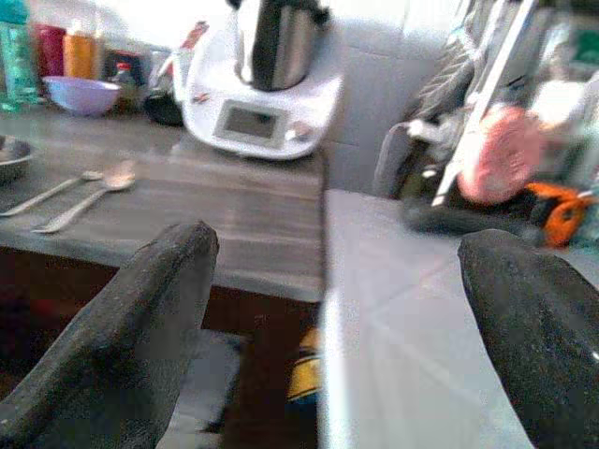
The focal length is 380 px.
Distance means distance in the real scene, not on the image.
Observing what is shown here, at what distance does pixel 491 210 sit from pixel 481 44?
1.046 ft

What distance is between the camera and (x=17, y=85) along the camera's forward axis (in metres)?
0.712

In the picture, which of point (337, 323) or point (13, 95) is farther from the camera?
point (13, 95)

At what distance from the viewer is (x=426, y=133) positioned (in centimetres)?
71.0

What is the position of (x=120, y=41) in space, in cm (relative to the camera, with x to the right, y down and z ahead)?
(-42.4, -42.2, 90.1)

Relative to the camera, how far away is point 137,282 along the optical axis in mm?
68

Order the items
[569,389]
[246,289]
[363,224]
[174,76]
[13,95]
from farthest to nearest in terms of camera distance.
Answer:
1. [174,76]
2. [13,95]
3. [363,224]
4. [246,289]
5. [569,389]

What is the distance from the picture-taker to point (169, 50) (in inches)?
35.90

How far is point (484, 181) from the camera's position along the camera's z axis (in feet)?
1.858

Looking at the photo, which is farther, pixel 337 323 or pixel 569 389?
pixel 337 323

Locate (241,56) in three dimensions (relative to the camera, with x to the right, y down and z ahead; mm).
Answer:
(-110, -315, 734)

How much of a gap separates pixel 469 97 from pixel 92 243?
0.573 metres

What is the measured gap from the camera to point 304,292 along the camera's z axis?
33.8cm

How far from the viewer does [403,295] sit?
35.6cm

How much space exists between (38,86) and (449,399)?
912mm

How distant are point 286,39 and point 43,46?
0.579 meters

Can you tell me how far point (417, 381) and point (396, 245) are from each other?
231mm

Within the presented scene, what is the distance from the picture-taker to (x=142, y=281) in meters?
0.068

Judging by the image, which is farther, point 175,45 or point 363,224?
point 175,45

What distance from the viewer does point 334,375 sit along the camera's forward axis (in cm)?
24.6

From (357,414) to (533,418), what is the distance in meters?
0.165

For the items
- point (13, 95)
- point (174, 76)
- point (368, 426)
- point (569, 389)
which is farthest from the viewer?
point (174, 76)

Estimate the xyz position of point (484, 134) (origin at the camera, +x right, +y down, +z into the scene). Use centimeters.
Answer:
(27.1, -12.4, 55.3)
